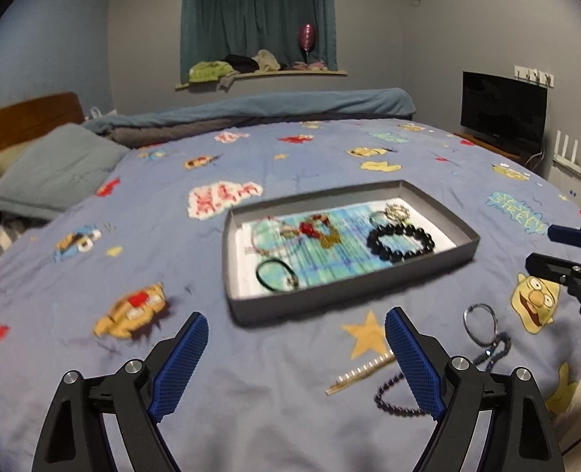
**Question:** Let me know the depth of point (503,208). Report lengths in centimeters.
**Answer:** about 36.1 centimeters

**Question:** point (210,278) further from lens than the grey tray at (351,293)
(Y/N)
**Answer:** Y

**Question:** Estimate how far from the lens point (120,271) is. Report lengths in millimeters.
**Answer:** about 300 millimeters

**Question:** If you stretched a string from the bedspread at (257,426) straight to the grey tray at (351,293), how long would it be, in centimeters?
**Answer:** about 14.6 centimeters

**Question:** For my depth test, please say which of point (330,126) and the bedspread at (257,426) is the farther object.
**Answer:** point (330,126)

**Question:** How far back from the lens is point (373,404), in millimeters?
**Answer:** about 157 millimeters

